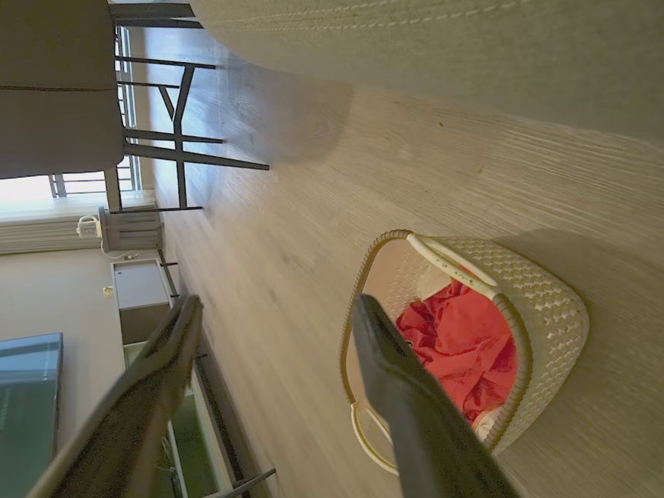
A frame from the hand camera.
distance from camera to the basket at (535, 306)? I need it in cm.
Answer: 37
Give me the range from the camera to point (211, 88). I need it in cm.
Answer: 159
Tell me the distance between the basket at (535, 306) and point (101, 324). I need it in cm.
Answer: 275
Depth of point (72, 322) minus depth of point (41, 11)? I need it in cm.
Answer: 169
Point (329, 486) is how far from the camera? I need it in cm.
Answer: 103
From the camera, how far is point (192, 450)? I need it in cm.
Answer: 183
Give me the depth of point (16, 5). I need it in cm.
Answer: 65
